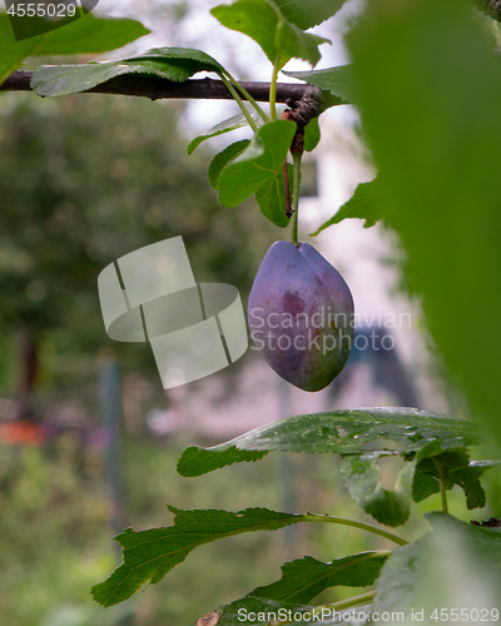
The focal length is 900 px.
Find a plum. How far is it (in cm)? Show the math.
Position in the image: (301, 316)
Endpoints: (286, 242), (317, 389)
Apparent span = sqrt((317 - 286)^2 + (389 - 242)^2) = 150 px
True span ≈ 4.4 cm
Depth = focal length * true span / apparent span = 900 * 4.4 / 150 = 26.4 cm
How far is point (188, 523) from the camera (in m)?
0.27
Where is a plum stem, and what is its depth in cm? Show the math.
Position in the image: (296, 197)
Endpoints: (294, 244), (297, 153)
Apparent span = sqrt((297 - 294)^2 + (244 - 153)^2) = 91 px
True span ≈ 2.7 cm
Depth = focal length * true span / apparent span = 900 * 2.7 / 91 = 26.7 cm
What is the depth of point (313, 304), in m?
0.26
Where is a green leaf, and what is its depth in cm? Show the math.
Position in the image: (336, 437)
Endpoints: (183, 452), (474, 425)
Apparent span = sqrt((474 - 183)^2 + (452 - 425)^2) = 292 px
True span ≈ 7.9 cm
Depth = focal length * true span / apparent span = 900 * 7.9 / 292 = 24.3 cm
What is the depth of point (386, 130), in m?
0.13
